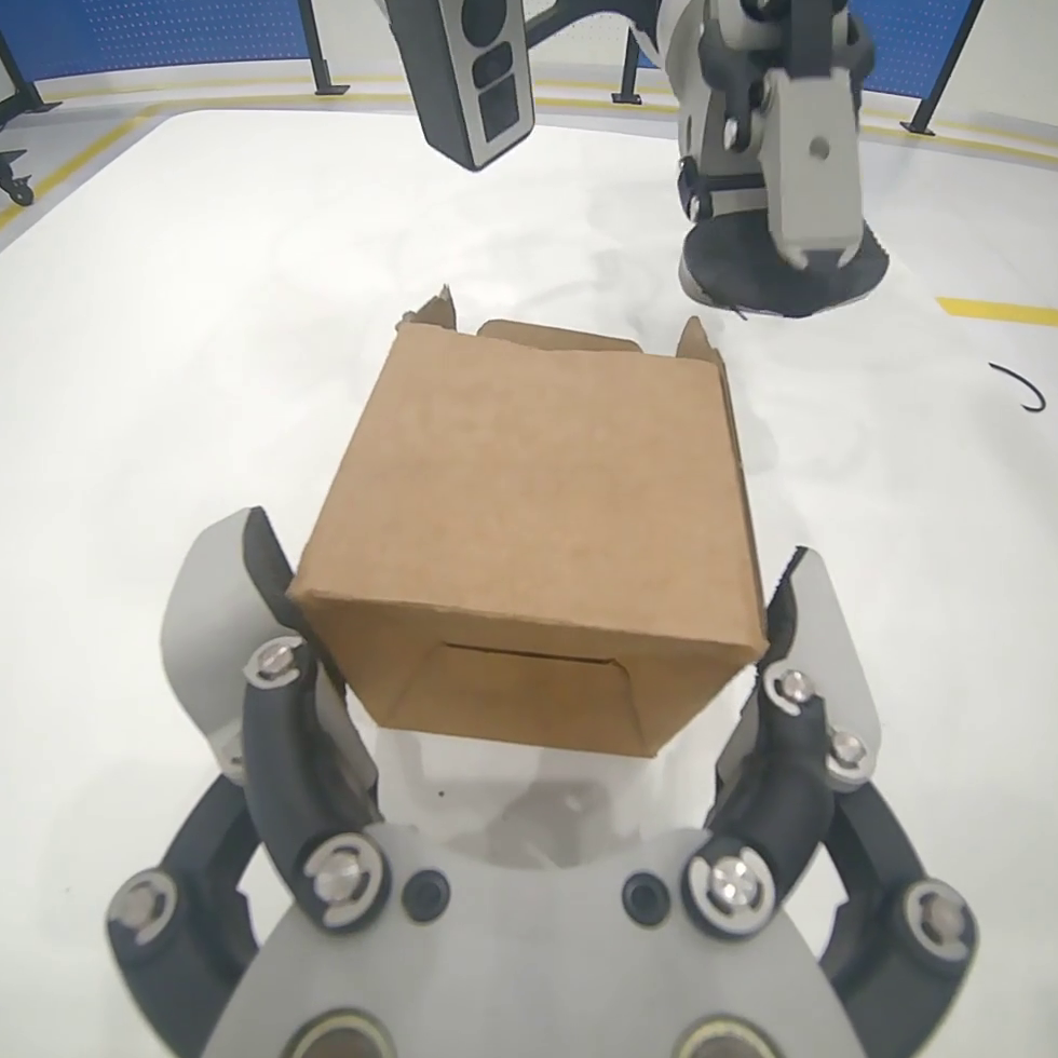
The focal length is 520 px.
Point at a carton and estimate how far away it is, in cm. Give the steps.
Location: (539, 496)
Endpoints: (309, 540), (753, 538)
Span in the image = √((753 − 309)² + (540 − 538)²) = 444 px
Actual span ≈ 8.3 cm
Distance from the camera = focal length × actual span / span in the image = 520 × 8.3 / 444 = 9.7 cm
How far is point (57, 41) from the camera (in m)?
2.08
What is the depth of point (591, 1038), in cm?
4.6
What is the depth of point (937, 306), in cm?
32.7
